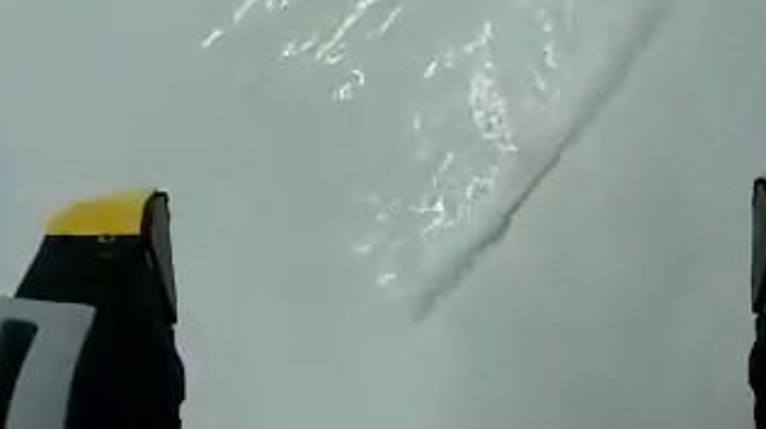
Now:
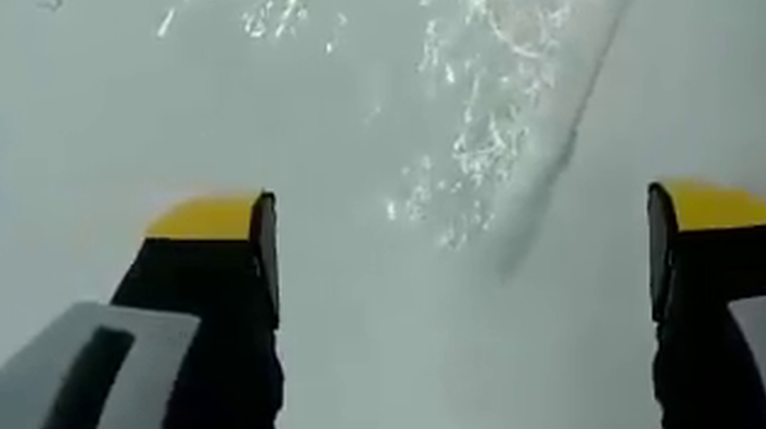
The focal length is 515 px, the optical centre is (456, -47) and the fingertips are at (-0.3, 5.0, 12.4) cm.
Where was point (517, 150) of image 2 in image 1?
[456, 221]
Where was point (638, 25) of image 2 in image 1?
[589, 144]
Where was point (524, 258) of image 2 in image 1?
[434, 311]
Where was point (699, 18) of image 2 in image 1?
[642, 151]
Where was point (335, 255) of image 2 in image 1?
[289, 270]
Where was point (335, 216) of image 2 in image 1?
[299, 238]
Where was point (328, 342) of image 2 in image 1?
[254, 351]
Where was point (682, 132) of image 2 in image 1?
[597, 244]
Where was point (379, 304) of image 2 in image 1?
[311, 319]
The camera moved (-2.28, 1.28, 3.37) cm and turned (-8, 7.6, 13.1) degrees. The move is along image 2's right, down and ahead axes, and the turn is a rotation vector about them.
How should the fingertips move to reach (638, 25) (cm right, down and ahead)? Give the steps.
Same point in image 1: (589, 144)
Lens distortion: noticeable, but triangulation still works here
Without the rotation = (589, 144) rotated by (8, -7.6, -13.1) degrees = (544, 37)
Parallax in x = 544 - 638 = -94 px
Pixels from centre = 544 - 456 = 88 px
Depth = (focal length * move right - pixels from centre * move ahead) / parallax = (515 * (-2.28) - 88 * 3.37) / (-94) = (-1174.2 - 296.56) / (-94) = -1470.76 / (-94) = 15.6 cm
Right of the camera ~ 5.8 cm
Down from the camera ~ 2.3 cm
From the fingertips = (right, down, depth) - fingertips = (5.8, 2.3, 15.6) - (-0.3, 5.0, 12.4) = (6.1, -2.7, 3.2) cm
Would closing now pinch that exact spot? no
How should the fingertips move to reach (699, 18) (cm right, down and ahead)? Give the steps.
Same point in image 1: (642, 151)
Lens distortion: noticeable, but triangulation still works here
Without the rotation = (642, 151) rotated by (8, -7.6, -13.1) degrees = (592, 31)
Parallax in x = 592 - 699 = -107 px
Pixels from centre = 592 - 456 = 136 px
Depth = (focal length * move right - pixels from centre * move ahead) / parallax = (515 * (-2.28) - 136 * 3.37) / (-107) = (-1174.2 - 458.32) / (-107) = -1632.52 / (-107) = 15.3 cm
Right of the camera ~ 7.9 cm
Down from the camera ~ 2.1 cm
From the fingertips = (right, down, depth) - fingertips = (7.9, 2.1, 15.3) - (-0.3, 5.0, 12.4) = (8.2, -2.9, 2.9) cm
Would closing now pinch that exact spot? no
